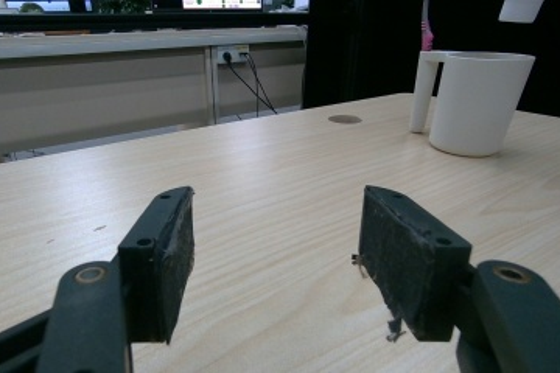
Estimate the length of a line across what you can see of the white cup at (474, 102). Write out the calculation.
Real size ≈ 10.9 cm
Opposite edges: (414, 94), (515, 108)
Size in the image = sqrt((515 - 414)^2 + (108 - 94)^2) = 102 px
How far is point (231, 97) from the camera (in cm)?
172.2
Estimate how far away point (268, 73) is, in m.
1.77
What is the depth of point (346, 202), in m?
0.27
